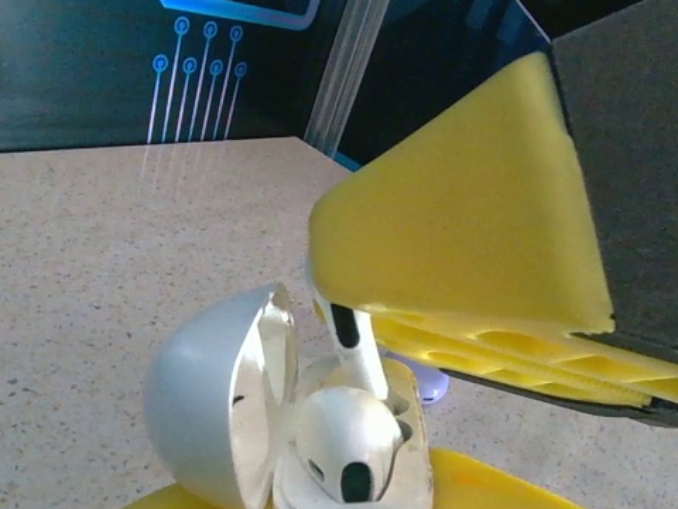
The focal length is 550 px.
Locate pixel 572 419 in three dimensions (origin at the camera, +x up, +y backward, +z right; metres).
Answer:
(-0.130, -0.424, 0.185)

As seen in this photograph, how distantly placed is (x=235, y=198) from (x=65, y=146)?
0.167m

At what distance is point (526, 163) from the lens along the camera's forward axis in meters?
0.062

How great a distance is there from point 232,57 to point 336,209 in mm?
609

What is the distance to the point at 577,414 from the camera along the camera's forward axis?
0.432 metres

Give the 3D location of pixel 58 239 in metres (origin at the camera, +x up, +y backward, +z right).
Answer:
(0.011, -0.406, -0.206)

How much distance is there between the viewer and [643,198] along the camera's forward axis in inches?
2.36

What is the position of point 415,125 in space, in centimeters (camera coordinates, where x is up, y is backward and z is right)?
(17.1, -73.9, 10.3)

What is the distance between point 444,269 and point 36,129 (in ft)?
1.751

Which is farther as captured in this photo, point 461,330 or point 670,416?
point 670,416

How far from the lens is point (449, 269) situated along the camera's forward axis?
6.6cm

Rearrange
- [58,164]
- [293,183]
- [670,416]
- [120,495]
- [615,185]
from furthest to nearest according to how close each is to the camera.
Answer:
[293,183], [58,164], [120,495], [670,416], [615,185]

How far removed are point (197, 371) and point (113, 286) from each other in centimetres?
34.7

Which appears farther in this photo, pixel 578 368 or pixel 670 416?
pixel 670 416

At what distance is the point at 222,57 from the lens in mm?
623

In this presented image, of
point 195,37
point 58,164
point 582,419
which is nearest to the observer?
point 582,419

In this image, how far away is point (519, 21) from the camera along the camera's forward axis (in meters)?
0.637

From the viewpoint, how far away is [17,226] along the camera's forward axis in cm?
40.4

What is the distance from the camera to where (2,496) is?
0.773ft

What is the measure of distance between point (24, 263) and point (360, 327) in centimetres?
36.1

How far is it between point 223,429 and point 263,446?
0.040ft

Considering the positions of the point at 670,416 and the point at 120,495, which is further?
the point at 120,495

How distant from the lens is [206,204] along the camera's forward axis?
20.75 inches
